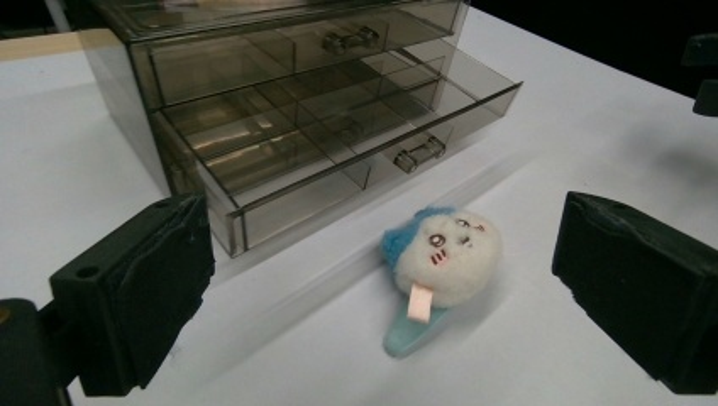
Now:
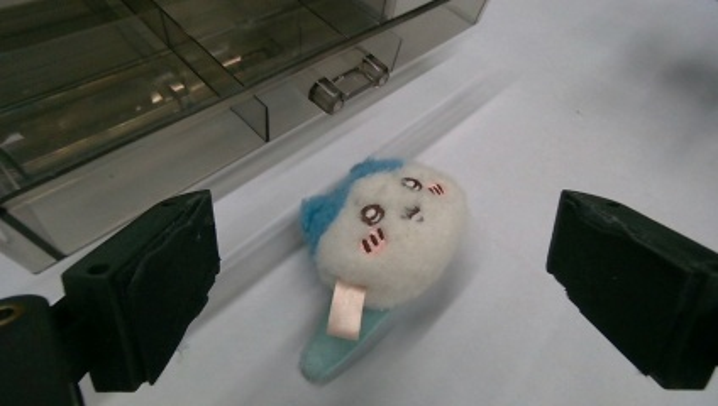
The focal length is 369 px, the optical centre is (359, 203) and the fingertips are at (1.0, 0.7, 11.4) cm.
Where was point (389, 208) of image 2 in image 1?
[449, 237]
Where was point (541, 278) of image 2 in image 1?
[557, 302]
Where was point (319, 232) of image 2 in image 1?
[399, 251]
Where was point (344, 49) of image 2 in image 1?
[418, 133]
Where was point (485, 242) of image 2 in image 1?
[514, 273]
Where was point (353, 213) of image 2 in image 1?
[424, 239]
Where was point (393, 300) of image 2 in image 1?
[451, 300]
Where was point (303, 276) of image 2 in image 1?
[383, 285]
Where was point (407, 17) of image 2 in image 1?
[458, 113]
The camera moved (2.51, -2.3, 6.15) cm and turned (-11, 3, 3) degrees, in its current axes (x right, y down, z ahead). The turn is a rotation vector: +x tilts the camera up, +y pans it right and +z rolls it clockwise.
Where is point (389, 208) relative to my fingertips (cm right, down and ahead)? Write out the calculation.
Match in image 1: (449, 237)
Lens distortion: small
With the camera's turn undone = (449, 237) rotated by (11, -3, -3) degrees = (429, 162)
Disparity in y = 162 - 208 = -46 px
Pixels from centre = 162 - 203 = -41 px
Depth = (focal length * move down - pixels from centre * move ahead) / disparity = (369 * (-2.3) - (-41) * 6.15) / (-46) = (-848.7 - (-252.15)) / (-46) = -596.55 / (-46) = 13.0 cm
Right of the camera = (x - centre x) * depth / focal length = (389 - 359) * 13.0 / 369 = 1.1 cm
Down from the camera = (y - centre y) * depth / focal length = (208 - 203) * 13.0 / 369 = 0.2 cm
From the fingertips = (right, down, depth) - fingertips = (1.1, 0.2, 13.0) - (1.0, 0.7, 11.4) = (0.1, -0.5, 1.6) cm
Between the fingers? no
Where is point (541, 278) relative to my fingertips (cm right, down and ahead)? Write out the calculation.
Match in image 1: (557, 302)
Lens distortion: small
With the camera's turn undone = (557, 302) rotated by (11, -3, -3) degrees = (530, 218)
Disparity in y = 218 - 278 = -60 px
Pixels from centre = 218 - 203 = 15 px
Depth = (focal length * move down - pixels from centre * move ahead) / disparity = (369 * (-2.3) - 15 * 6.15) / (-60) = (-848.7 - 92.25) / (-60) = -940.95 / (-60) = 15.7 cm
Right of the camera = (x - centre x) * depth / focal length = (541 - 359) * 15.7 / 369 = 7.7 cm
Down from the camera = (y - centre y) * depth / focal length = (278 - 203) * 15.7 / 369 = 3.2 cm
From the fingertips = (right, down, depth) - fingertips = (7.7, 3.2, 15.7) - (1.0, 0.7, 11.4) = (6.7, 2.5, 4.3) cm
Between the fingers? no
